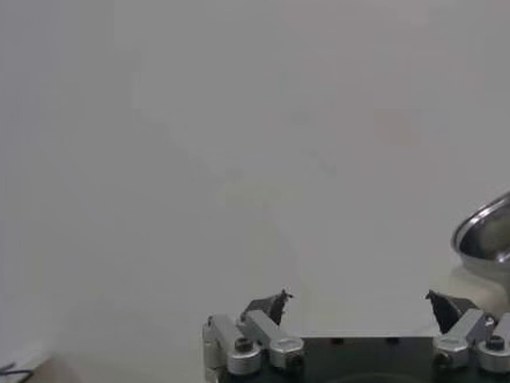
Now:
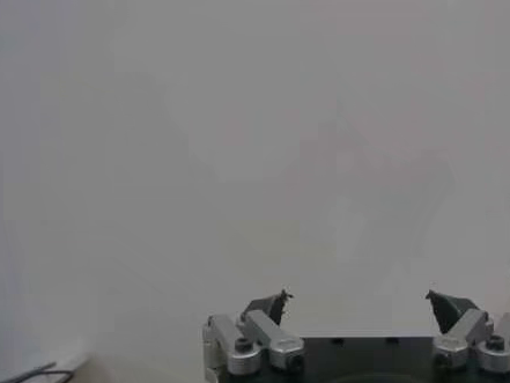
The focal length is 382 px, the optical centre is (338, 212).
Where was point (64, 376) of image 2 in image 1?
[23, 376]
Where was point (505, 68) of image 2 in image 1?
[450, 55]
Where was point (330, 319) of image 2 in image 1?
[292, 304]
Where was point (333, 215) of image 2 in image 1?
[291, 203]
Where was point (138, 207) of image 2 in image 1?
[92, 204]
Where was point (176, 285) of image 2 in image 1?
[137, 279]
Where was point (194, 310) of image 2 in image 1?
[157, 303]
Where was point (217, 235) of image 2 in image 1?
[176, 228]
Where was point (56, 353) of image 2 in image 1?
[17, 353]
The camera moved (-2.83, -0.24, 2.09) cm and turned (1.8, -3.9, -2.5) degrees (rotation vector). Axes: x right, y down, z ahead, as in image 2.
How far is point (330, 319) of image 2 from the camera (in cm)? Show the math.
Same point in image 1: (292, 304)
Lens distortion: small
Without the rotation = (292, 304) rotated by (-1.8, 3.9, 2.5) degrees = (314, 315)
Disparity in x = 314 - 330 = -16 px
Pixels from centre = 314 - 338 = -24 px
Depth = (focal length * move right - pixels from centre * move ahead) / disparity = (382 * (-2.83) - (-24) * 2.09) / (-16) = (-1081.06 - (-50.16)) / (-16) = -1030.9 / (-16) = 64.4 cm
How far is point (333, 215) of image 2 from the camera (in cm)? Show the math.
Same point in image 1: (291, 203)
Lens distortion: small
Without the rotation = (291, 203) rotated by (-1.8, 3.9, 2.5) degrees = (317, 214)
Disparity in x = 317 - 333 = -16 px
Pixels from centre = 317 - 338 = -21 px
Depth = (focal length * move right - pixels from centre * move ahead) / disparity = (382 * (-2.83) - (-21) * 2.09) / (-16) = (-1081.06 - (-43.89)) / (-16) = -1037.17 / (-16) = 64.8 cm
